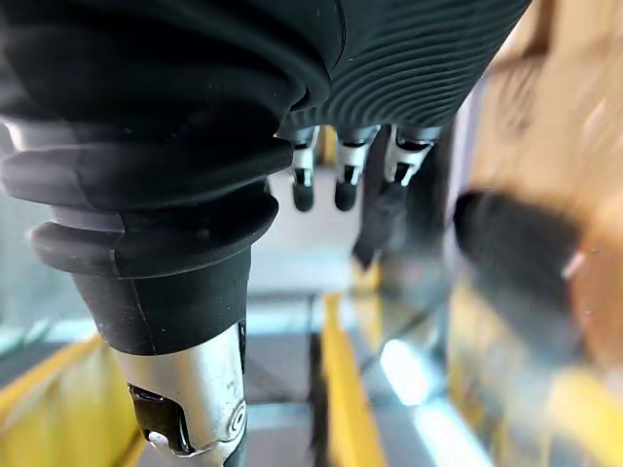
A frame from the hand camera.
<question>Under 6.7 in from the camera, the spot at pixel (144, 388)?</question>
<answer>yes</answer>
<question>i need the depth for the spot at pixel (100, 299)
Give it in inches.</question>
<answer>2.4</answer>
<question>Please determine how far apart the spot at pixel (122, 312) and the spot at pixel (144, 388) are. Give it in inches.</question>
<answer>1.0</answer>
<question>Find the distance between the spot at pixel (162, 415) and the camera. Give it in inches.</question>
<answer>3.1</answer>
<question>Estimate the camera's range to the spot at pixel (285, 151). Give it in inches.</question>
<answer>2.7</answer>
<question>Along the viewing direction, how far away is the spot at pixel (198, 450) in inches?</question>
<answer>3.4</answer>
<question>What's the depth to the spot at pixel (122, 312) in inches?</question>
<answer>2.5</answer>
